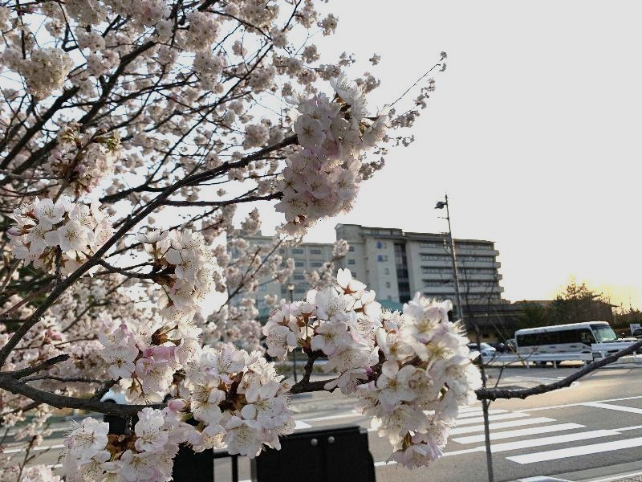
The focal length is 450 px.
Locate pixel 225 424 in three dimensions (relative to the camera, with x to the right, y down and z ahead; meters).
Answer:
(-0.25, 0.49, 1.18)

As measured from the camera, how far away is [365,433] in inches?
164

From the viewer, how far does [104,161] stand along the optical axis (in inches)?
93.7

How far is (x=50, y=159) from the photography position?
257 centimetres

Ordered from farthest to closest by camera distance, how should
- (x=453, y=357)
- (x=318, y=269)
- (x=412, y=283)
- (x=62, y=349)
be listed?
1. (x=412, y=283)
2. (x=318, y=269)
3. (x=62, y=349)
4. (x=453, y=357)

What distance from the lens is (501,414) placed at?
1155 cm

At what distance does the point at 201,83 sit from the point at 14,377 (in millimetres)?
3716

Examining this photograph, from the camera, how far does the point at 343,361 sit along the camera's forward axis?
123cm

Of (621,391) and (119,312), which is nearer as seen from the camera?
(119,312)

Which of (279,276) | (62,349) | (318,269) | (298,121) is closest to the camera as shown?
(298,121)

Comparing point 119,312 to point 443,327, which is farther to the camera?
point 119,312

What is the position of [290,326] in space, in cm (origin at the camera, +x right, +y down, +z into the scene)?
(-9, 27, 139)

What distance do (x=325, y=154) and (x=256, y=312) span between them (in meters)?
9.00

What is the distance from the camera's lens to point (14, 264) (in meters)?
2.02

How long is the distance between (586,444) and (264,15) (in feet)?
28.6

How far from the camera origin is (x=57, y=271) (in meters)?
1.55

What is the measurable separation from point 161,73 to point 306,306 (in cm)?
402

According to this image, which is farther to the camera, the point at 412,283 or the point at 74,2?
the point at 412,283

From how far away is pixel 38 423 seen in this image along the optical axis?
20.8ft

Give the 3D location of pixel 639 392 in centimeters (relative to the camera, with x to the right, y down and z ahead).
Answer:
(923, 438, 1291)

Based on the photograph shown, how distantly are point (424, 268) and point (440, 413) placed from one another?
6962cm

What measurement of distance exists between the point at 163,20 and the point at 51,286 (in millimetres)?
2551

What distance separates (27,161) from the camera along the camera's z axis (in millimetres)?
3719
